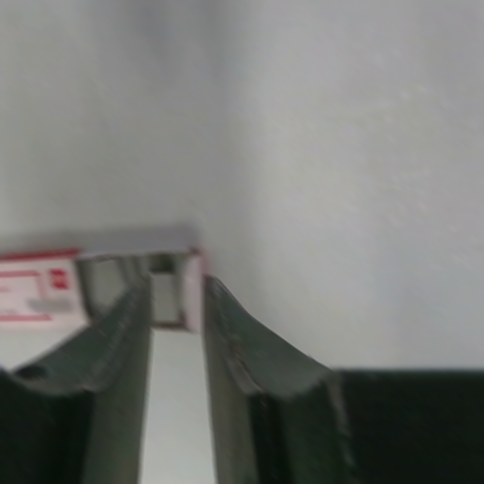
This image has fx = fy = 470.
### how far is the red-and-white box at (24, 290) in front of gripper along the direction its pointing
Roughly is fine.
4cm

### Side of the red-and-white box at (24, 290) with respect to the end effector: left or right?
left

